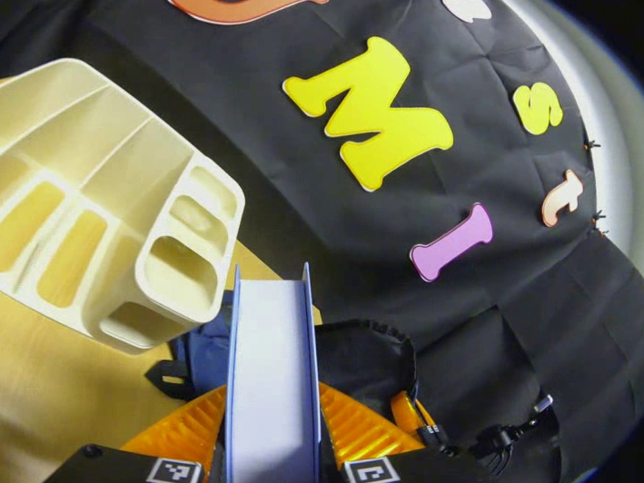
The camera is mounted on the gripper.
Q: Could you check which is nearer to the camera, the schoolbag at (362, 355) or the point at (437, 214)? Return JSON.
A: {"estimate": "schoolbag at (362, 355)"}
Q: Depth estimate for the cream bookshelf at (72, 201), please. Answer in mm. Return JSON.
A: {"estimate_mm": 311}
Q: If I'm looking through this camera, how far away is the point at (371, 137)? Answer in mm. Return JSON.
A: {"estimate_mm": 624}
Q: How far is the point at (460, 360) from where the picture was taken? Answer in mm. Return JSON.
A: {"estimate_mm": 845}
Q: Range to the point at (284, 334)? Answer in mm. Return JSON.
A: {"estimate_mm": 126}
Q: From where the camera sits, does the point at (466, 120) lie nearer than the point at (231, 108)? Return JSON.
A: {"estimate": false}
